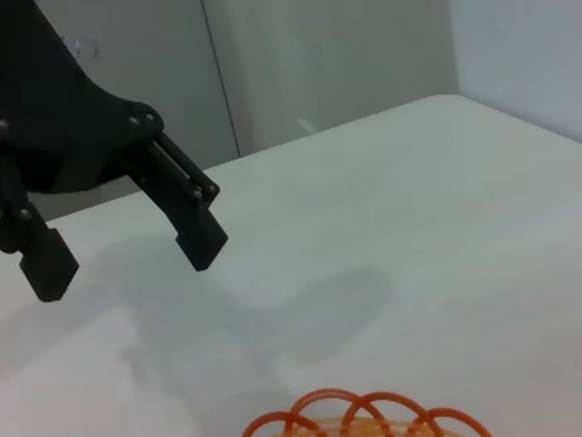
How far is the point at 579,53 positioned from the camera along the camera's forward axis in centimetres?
67.8

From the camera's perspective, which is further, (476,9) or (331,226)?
(476,9)

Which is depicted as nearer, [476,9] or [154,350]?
[154,350]

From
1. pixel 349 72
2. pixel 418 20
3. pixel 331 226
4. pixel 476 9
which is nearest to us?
pixel 331 226

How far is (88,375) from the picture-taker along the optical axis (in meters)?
0.533

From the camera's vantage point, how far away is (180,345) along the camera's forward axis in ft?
1.781

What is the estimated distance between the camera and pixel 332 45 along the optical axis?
1320 millimetres

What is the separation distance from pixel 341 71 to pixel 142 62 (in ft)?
2.377

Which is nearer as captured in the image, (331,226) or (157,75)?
(331,226)

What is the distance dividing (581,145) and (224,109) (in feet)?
4.563

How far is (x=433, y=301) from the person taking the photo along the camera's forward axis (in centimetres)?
54.0

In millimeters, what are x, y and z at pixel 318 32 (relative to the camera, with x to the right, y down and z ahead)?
(43, -293, 1355)

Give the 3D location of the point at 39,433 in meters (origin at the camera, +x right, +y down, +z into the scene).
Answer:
(-0.138, 0.118, 0.492)

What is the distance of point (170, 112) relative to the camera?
6.526 feet

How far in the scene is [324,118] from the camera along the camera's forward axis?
58.07 inches

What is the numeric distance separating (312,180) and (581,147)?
0.726 ft

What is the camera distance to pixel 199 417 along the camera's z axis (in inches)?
18.82

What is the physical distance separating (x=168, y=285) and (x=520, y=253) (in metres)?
0.241

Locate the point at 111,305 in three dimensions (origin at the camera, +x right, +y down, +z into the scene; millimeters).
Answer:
(-123, 59, 602)

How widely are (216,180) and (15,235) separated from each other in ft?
1.494

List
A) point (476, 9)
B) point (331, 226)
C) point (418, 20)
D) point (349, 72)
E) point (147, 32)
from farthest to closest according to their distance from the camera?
point (147, 32) → point (349, 72) → point (418, 20) → point (476, 9) → point (331, 226)

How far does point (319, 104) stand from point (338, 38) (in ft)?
0.632

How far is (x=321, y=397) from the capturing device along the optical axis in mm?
371
